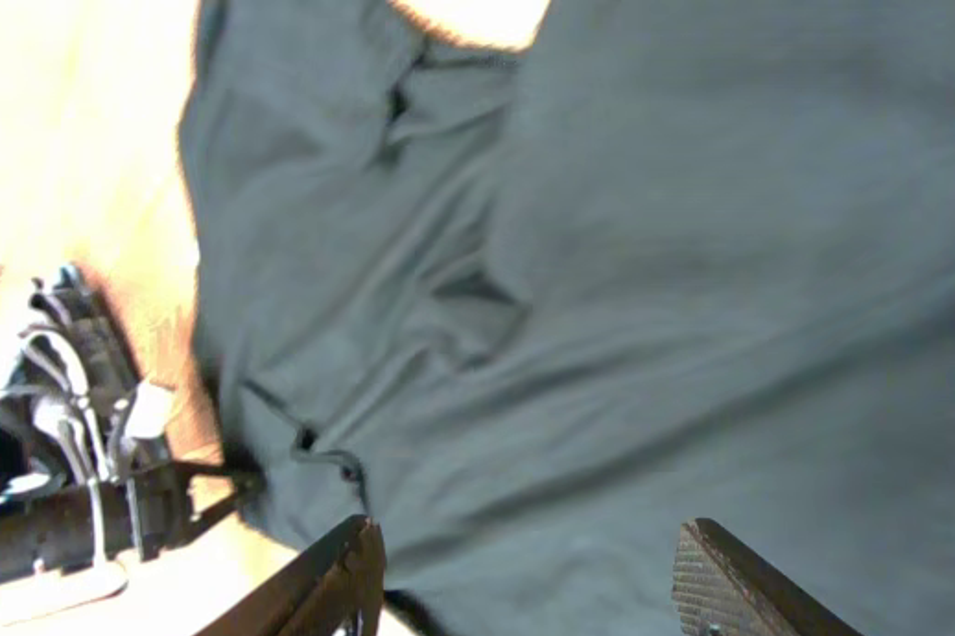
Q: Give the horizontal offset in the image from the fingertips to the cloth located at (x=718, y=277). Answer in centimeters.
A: The side offset from the fingertips to the cloth located at (x=718, y=277) works out to 7.4 centimeters to the right.
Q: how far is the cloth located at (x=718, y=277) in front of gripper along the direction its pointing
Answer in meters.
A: The approach-axis offset between the TCP and the cloth located at (x=718, y=277) is 0.151 meters.
